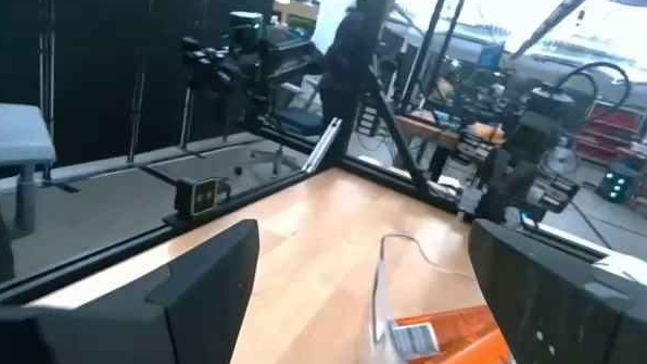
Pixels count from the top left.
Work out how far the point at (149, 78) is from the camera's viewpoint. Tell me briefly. About 85.6 in.
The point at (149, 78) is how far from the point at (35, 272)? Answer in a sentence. The distance is about 85.7 in.
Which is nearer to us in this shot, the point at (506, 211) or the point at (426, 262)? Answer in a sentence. The point at (426, 262) is closer.
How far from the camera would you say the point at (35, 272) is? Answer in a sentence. The point at (35, 272) sits about 11.7 in away.
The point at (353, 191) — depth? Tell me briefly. 27.1 in, roughly.
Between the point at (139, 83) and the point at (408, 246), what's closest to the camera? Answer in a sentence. It's the point at (408, 246).
